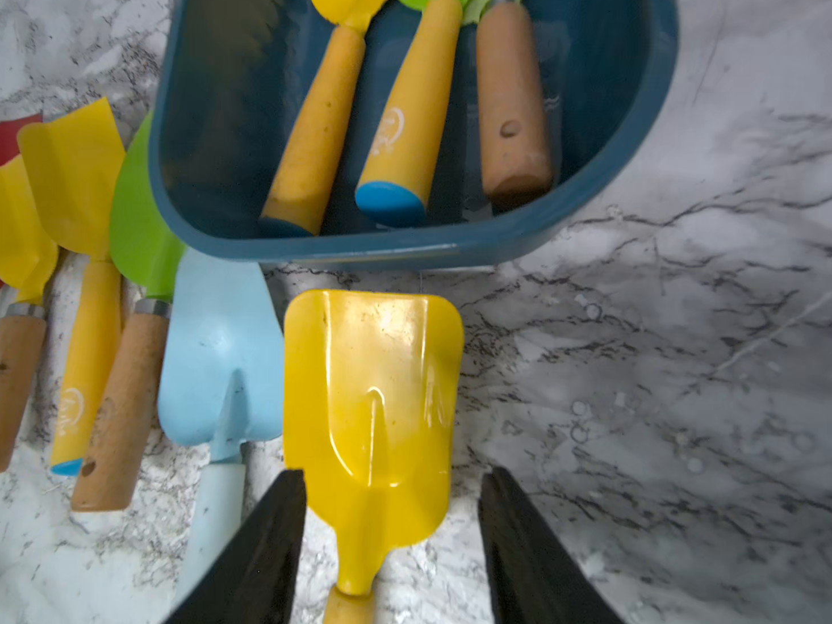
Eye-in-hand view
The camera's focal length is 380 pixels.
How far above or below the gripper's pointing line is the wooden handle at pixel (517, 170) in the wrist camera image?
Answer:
Roughly 0.062 m up.
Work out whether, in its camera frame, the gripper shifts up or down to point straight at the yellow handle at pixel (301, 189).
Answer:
Looks like up.
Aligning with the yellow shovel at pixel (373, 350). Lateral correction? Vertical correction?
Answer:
0.007 m left and 0.004 m up.
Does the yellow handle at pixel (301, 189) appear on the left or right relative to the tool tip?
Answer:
For the yellow handle at pixel (301, 189), it's left.
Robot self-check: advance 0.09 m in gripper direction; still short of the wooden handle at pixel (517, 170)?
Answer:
no
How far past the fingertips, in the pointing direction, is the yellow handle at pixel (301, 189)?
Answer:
Still 0.096 m.
